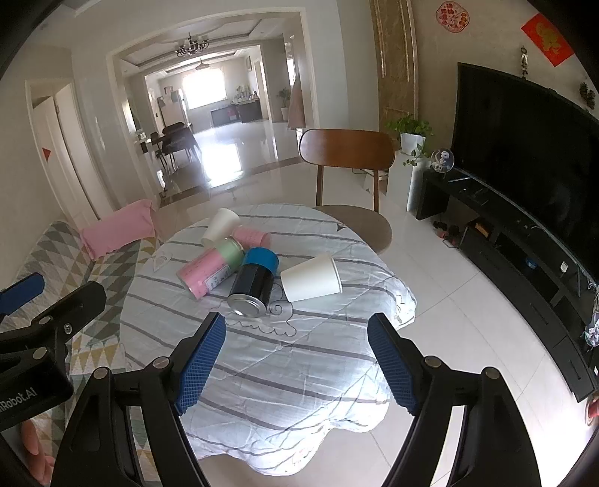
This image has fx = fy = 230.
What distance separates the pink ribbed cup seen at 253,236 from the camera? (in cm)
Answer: 44.9 cm
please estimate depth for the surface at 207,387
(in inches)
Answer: 11.0 in
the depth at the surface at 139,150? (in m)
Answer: 2.046 m
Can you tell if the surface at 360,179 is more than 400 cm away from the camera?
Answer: no
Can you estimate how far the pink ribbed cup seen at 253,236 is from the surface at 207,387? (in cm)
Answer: 28.9 cm
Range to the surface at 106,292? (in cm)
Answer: 91.7 cm
